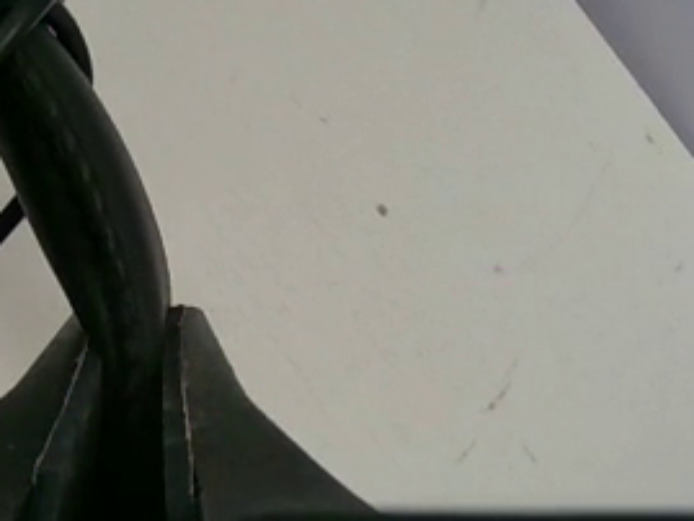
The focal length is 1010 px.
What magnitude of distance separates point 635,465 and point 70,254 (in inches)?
19.62

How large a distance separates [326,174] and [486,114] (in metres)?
0.116

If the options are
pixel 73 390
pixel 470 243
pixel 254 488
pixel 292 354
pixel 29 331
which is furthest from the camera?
pixel 470 243

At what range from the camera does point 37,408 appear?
0.107 m

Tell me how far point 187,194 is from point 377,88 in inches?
5.28

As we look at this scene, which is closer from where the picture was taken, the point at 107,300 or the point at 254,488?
the point at 254,488

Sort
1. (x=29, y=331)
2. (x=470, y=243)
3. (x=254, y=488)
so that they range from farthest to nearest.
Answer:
(x=470, y=243) → (x=29, y=331) → (x=254, y=488)

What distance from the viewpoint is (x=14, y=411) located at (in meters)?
0.106

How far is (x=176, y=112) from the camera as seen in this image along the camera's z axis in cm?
49.0

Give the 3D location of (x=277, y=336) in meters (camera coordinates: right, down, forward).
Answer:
(-0.034, 0.036, 0.483)

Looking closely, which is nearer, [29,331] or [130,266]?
[130,266]

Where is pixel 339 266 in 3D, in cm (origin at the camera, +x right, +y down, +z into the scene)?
(-0.5, 0.3, 51.1)

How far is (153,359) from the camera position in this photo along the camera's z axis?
0.390ft

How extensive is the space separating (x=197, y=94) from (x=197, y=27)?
1.52 inches

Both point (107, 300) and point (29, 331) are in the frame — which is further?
point (29, 331)

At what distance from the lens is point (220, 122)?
0.502 meters

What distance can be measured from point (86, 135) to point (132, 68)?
0.383m

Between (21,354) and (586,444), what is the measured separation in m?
0.299

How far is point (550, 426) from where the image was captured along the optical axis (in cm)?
54.8

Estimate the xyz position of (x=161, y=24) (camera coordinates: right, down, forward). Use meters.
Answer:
(-0.094, -0.120, 0.501)

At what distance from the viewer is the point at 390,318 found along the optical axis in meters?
0.518

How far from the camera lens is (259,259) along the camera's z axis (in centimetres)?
49.0

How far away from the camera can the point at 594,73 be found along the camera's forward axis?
2.103 feet
